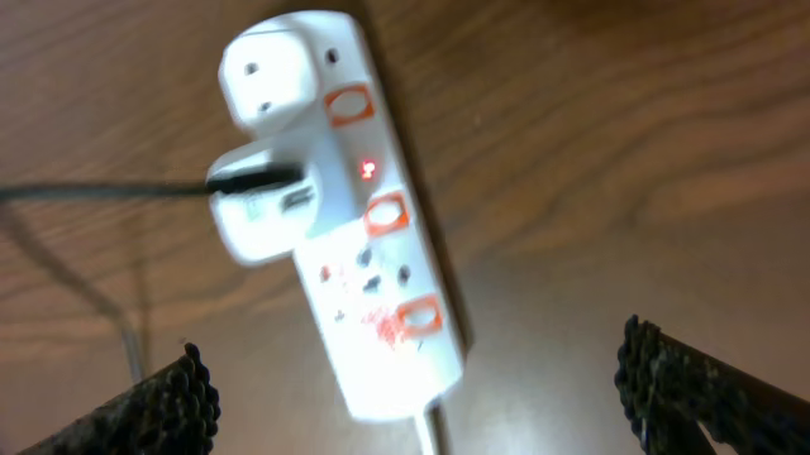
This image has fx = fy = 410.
fingers to the power strip forward along the gripper's axis: 88 millimeters
left or right from the gripper to the power strip: Left
